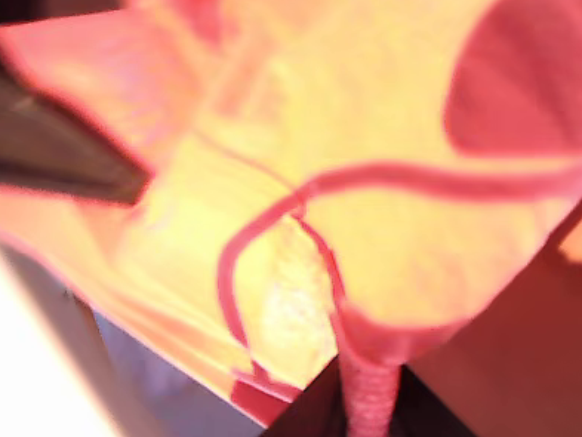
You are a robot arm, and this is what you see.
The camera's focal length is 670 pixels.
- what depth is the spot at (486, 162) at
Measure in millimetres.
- It's roughly 153 mm from the lens.
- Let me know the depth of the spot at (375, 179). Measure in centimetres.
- About 17.2 cm.
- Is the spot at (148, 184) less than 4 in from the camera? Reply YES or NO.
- NO
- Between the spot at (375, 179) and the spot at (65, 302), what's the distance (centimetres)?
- Somewhere around 20.1 cm.
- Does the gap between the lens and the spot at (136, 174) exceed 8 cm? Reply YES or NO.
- YES
